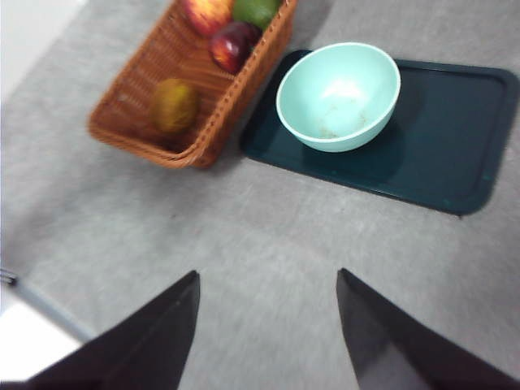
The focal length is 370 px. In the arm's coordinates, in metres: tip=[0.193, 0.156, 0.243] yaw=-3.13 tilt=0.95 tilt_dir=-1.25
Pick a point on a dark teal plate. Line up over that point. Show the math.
Dark teal plate: at (434, 158)
Where the gripper would land: (370, 355)
Offset right in the image ≈ 0.082 m
Offset up in the image ≈ 0.171 m
Image right, in the arm's axes = (cos(yaw), sin(yaw)) = (cos(-3.13), sin(-3.13)) = (-1.000, -0.012)
Image up, in the arm's axes = (-sin(yaw), cos(yaw)) = (0.012, -1.000)
Move = offset right × image right + offset up × image up = 0.082 × (-1.000, -0.012) + 0.171 × (0.012, -1.000) = (-0.080, -0.172) m
Goal = tip + move = (0.193, 0.156) + (-0.080, -0.172) = (0.113, -0.016) m
Length of the move = √((-0.080)² + (-0.172)²) = 0.190 m
Lined up before the move (within 0.02 m)? 0.190 ≥ 0.02, so no
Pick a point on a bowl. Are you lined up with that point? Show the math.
Bowl: at (336, 97)
Where the gripper would land: (370, 355)
Offset right in the image ≈ -0.001 m
Offset up in the image ≈ 0.267 m
Image right, in the arm's axes = (cos(yaw), sin(yaw)) = (cos(-3.13), sin(-3.13)) = (-1.000, -0.012)
Image up, in the arm's axes = (-sin(yaw), cos(yaw)) = (0.012, -1.000)
Move = offset right × image right + offset up × image up = -0.001 × (-1.000, -0.012) + 0.267 × (0.012, -1.000) = (0.004, -0.267) m
Goal = tip + move = (0.193, 0.156) + (0.004, -0.267) = (0.197, -0.111) m
Length of the move = √(0.004² + (-0.267)²) = 0.267 m
Lined up (within 0.02 m)? 0.267 ≥ 0.02, so no
